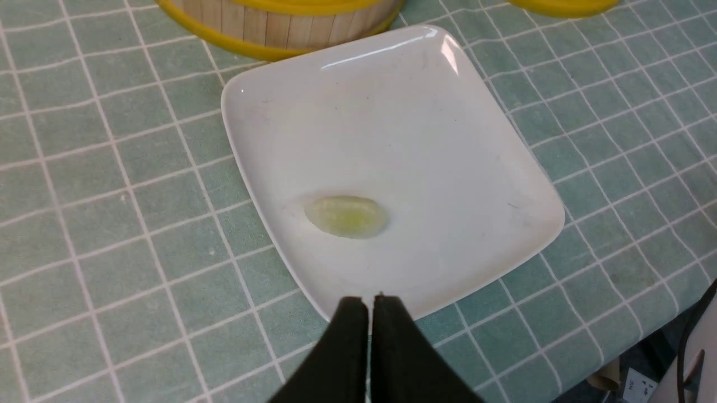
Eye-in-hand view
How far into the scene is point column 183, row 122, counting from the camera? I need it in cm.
About 39.8 centimetres.
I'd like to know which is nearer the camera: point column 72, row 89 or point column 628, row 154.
Point column 72, row 89.
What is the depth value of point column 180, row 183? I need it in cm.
About 37.9 centimetres.
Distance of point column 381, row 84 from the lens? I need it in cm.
About 45.7 centimetres.
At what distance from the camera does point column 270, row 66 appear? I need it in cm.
About 41.0 centimetres.
